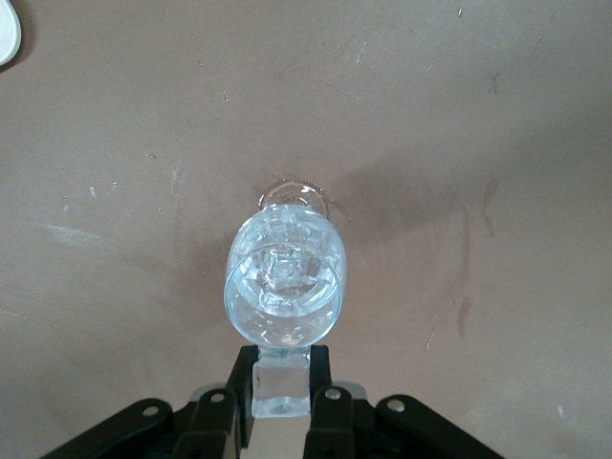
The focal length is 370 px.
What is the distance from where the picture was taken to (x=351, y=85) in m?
0.350

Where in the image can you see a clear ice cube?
(280, 389)

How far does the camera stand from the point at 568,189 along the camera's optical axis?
14.79 inches

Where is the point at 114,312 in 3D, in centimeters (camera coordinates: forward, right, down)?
(41.7, -22.0, 9.2)

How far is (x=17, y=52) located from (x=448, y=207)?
0.441 metres

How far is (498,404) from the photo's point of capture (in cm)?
44.9

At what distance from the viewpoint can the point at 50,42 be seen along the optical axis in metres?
0.341

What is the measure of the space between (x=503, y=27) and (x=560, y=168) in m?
0.149

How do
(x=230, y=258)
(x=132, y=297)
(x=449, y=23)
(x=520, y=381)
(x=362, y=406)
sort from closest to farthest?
(x=362, y=406), (x=230, y=258), (x=449, y=23), (x=132, y=297), (x=520, y=381)

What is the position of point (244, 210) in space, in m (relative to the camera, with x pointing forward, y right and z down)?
(0.382, -0.066, -0.021)

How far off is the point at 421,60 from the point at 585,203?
22.7cm

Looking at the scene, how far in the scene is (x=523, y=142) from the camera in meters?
0.363

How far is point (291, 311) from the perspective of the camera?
17.8 centimetres

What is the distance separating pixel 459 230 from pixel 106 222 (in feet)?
1.221

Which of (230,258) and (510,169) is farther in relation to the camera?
(510,169)

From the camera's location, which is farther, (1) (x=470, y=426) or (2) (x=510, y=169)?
(1) (x=470, y=426)

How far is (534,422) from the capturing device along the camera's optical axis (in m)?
0.456

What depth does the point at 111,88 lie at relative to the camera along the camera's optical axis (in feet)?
1.155
